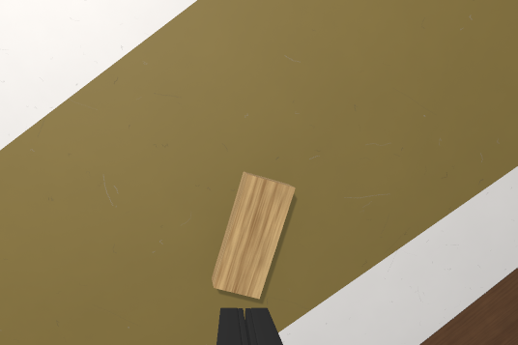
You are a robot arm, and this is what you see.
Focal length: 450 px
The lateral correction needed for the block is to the right.
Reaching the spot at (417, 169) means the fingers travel 180 mm to the right, 14 mm up and 287 mm forward.
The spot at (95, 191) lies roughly 286 mm from the fingertips.
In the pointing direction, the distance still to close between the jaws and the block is 247 mm.
